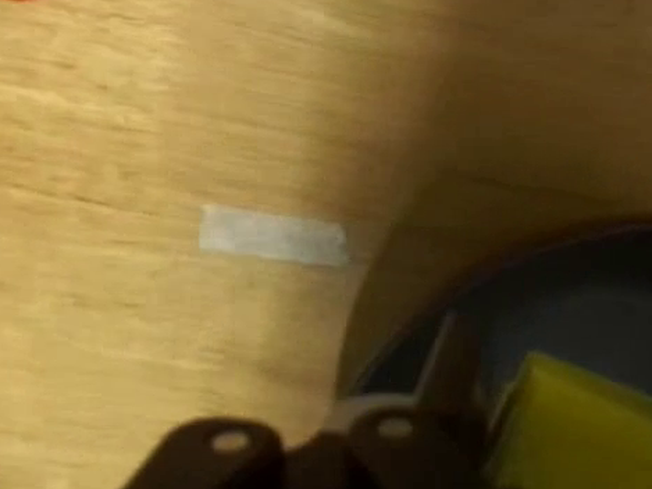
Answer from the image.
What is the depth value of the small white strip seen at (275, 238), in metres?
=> 0.292 metres or so.
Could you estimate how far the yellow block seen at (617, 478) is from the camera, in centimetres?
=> Depth: 14.8 centimetres.
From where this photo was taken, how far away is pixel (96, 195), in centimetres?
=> Maybe 29.1 centimetres.
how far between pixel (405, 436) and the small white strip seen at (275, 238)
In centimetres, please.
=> Best guess: 17.5 centimetres.
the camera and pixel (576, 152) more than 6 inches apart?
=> yep
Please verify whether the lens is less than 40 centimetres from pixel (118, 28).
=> yep
